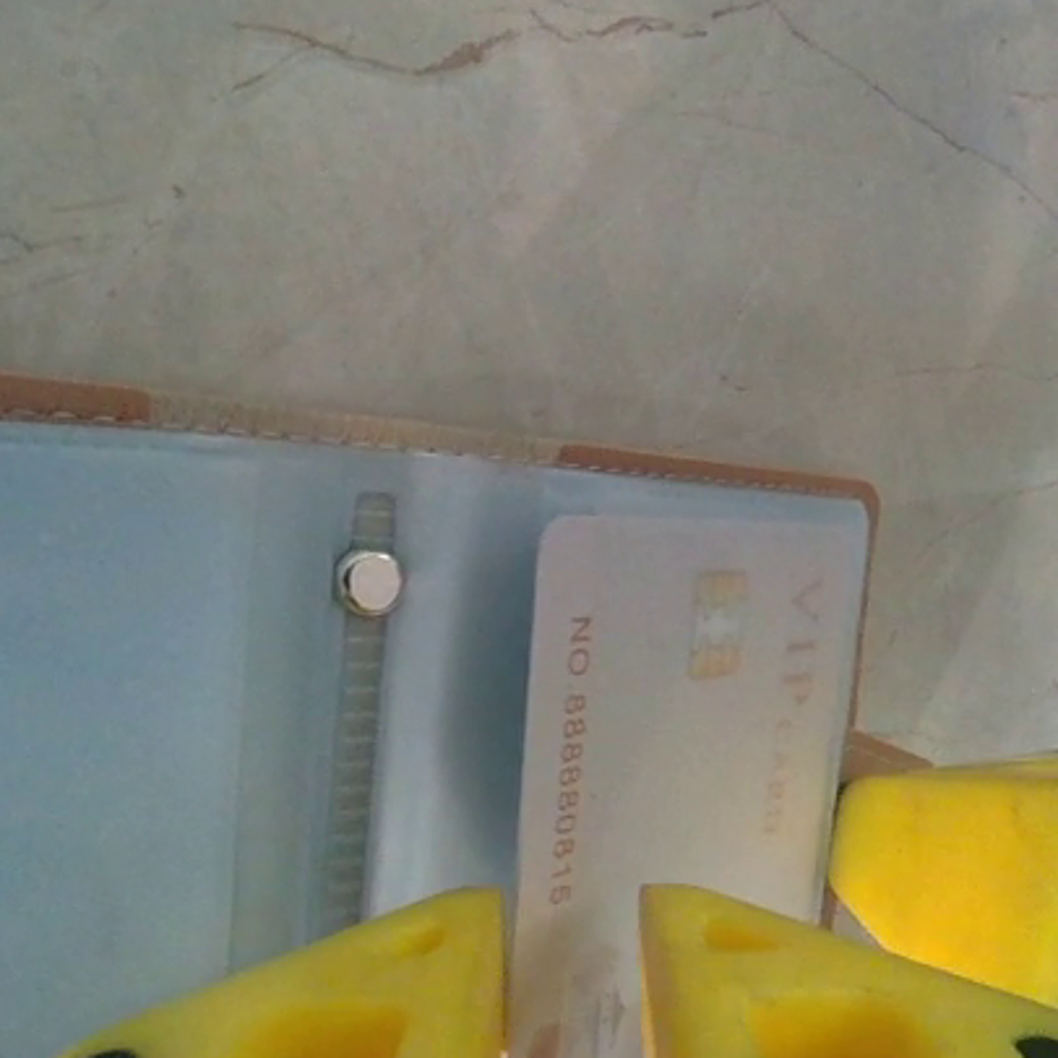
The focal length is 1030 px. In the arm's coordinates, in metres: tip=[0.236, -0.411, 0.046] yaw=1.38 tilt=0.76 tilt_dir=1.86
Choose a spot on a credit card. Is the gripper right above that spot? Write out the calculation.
Credit card: at (691, 639)
Where the gripper would land: (533, 917)
Error right in the picture ≈ 0.020 m
Error up in the picture ≈ 0.024 m
Picture right, in the arm's axes = (cos(yaw), sin(yaw)) = (cos(1.38), sin(1.38)) = (0.190, 0.982)
Picture up, in the arm's axes = (-sin(yaw), cos(yaw)) = (-0.982, 0.190)
Move = error right × picture right + error up × picture up = 0.020 × (0.190, 0.982) + 0.024 × (-0.982, 0.190) = (-0.020, 0.024) m
Goal = tip + move = (0.236, -0.411) + (-0.020, 0.024) = (0.216, -0.387) m
Distance to move = √((-0.020)² + 0.024²) = 0.031 m
Lined up (within 0.02 m)? 0.031 ≥ 0.02, so no
